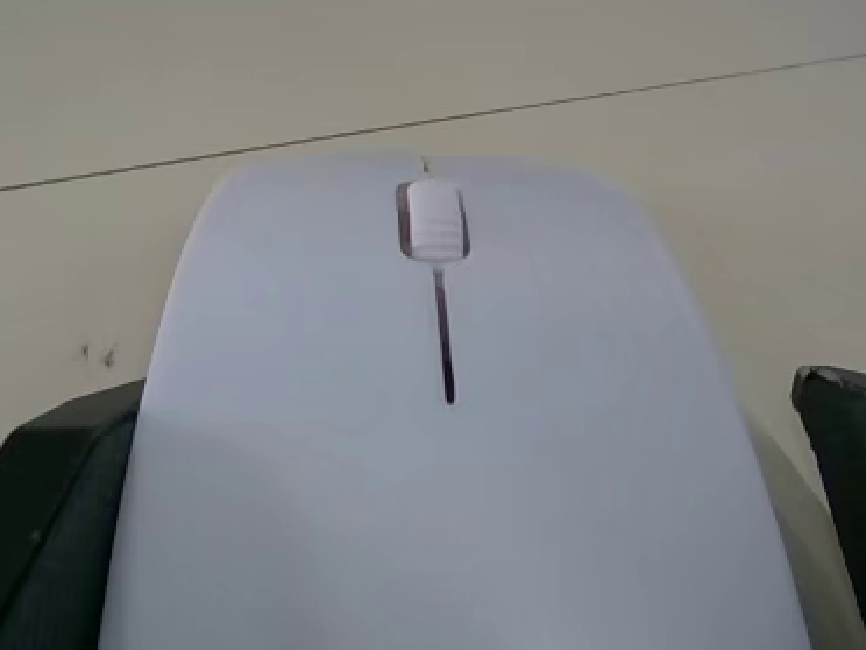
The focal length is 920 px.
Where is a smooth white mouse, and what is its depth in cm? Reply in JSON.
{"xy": [452, 616], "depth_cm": 7.1}
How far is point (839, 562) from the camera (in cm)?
9.4
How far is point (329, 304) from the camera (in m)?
0.095
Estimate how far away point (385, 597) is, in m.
0.072
